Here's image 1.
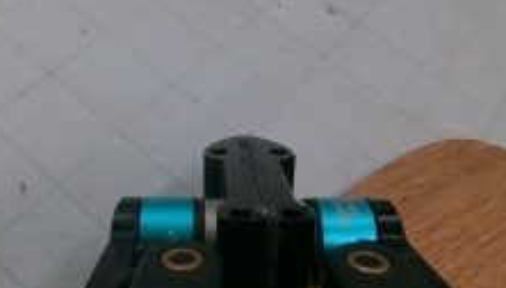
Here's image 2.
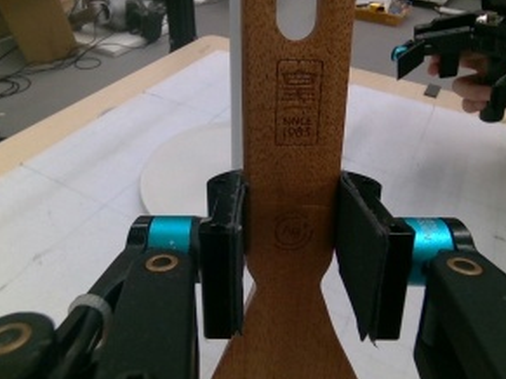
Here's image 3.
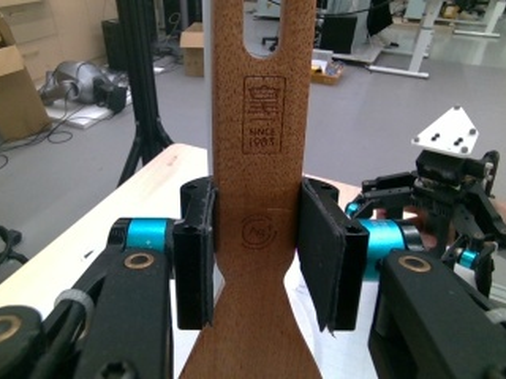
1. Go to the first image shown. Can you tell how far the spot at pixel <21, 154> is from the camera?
105 millimeters
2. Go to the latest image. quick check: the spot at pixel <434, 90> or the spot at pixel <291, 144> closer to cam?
The spot at pixel <291, 144>
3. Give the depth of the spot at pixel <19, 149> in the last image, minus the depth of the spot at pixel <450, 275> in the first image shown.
1737 millimeters
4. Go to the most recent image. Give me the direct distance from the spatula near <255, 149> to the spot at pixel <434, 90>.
3197 millimeters
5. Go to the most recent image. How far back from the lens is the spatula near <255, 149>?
93 millimeters
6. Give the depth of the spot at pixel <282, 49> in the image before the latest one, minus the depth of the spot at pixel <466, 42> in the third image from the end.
-76 millimeters
